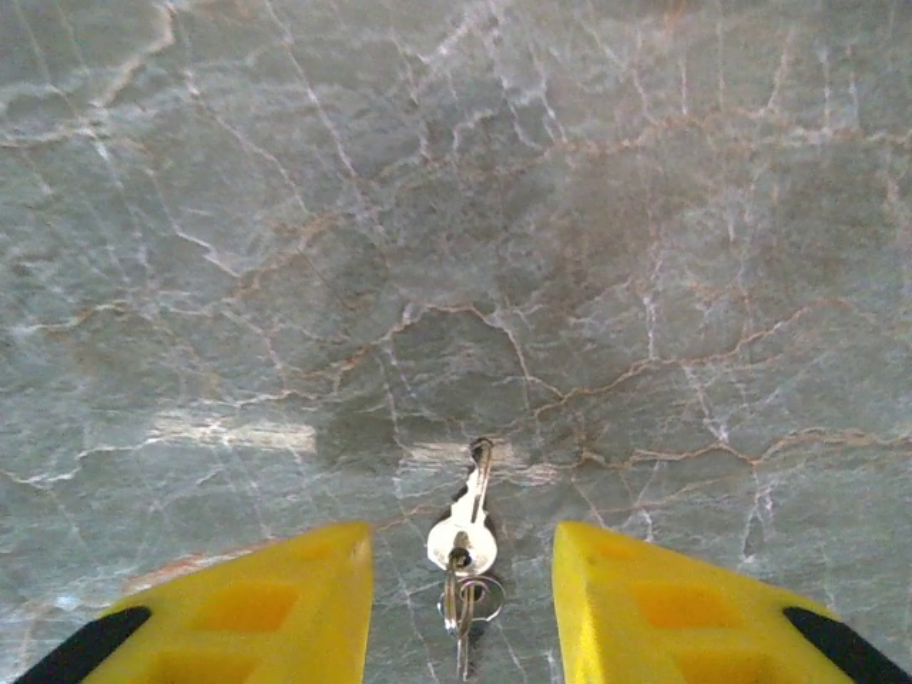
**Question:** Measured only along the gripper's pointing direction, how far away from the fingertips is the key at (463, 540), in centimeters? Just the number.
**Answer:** 1.5

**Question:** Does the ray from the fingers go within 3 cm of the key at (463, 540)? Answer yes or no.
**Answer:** Yes

